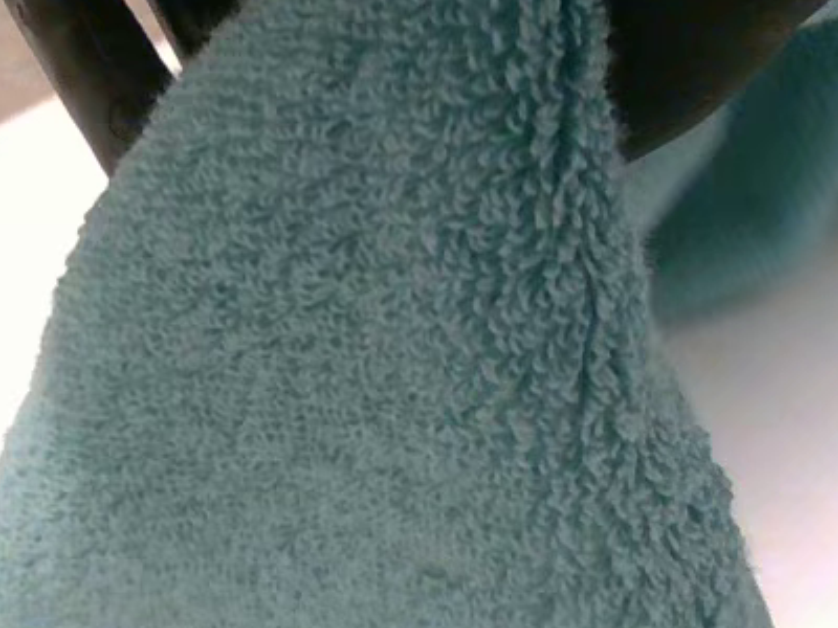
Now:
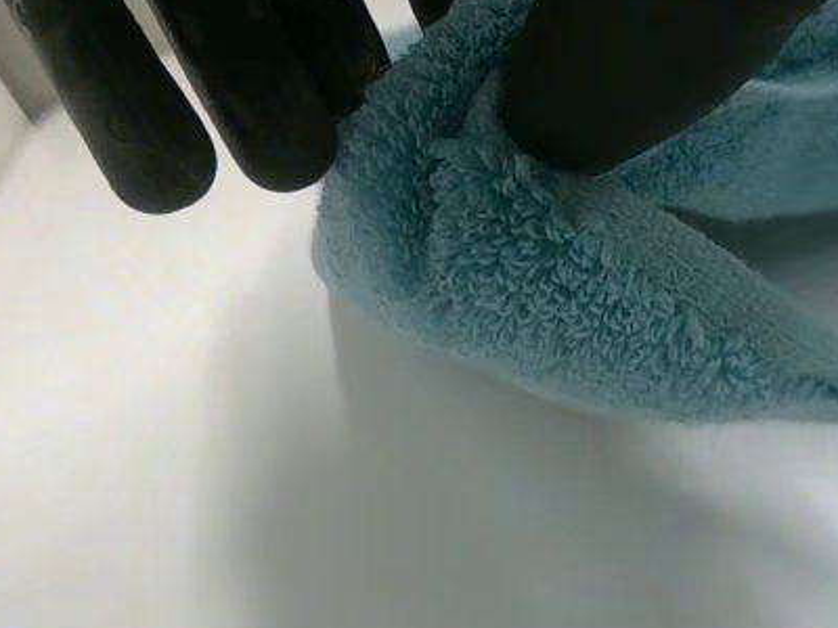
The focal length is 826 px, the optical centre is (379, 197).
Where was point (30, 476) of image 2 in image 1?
out of view
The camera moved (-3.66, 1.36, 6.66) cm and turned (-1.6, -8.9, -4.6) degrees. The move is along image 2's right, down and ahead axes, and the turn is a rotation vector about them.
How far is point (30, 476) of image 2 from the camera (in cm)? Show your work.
Match in image 1: out of view, so can't triangulate
Depth ~ 27.2 cm
